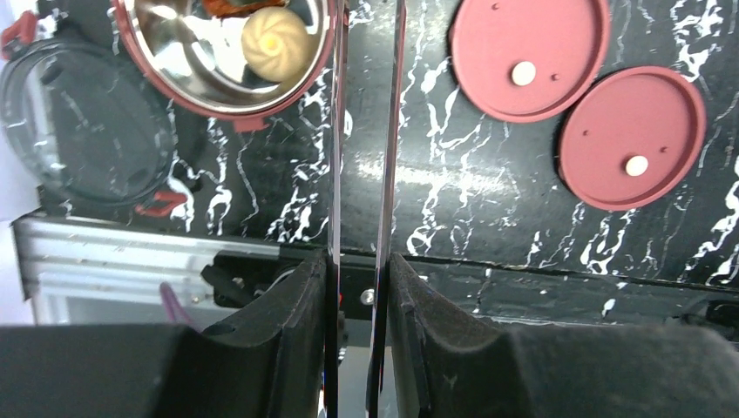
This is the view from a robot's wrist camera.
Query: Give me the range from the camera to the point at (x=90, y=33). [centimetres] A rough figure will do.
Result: roughly 33 centimetres
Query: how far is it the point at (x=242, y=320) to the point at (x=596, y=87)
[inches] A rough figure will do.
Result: roughly 16 inches
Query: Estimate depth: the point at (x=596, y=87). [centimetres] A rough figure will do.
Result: roughly 36 centimetres
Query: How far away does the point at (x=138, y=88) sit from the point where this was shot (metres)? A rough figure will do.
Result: roughly 0.34 metres
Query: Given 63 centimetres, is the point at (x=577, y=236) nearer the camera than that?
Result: yes
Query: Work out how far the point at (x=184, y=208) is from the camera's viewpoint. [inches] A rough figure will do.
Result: roughly 16 inches
